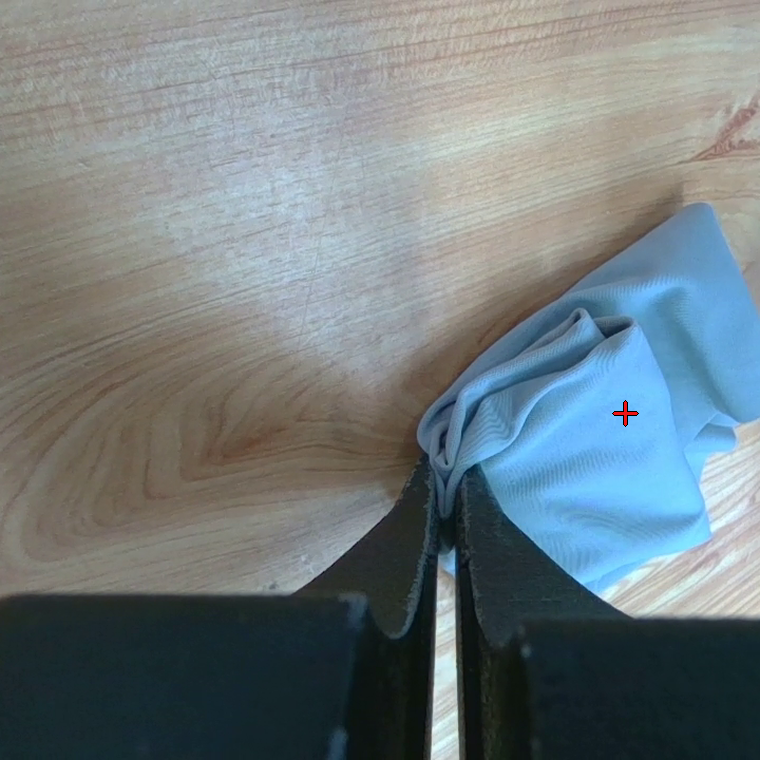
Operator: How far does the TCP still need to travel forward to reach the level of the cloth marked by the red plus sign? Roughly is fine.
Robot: 1 centimetre.
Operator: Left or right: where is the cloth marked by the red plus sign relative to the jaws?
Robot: Right.
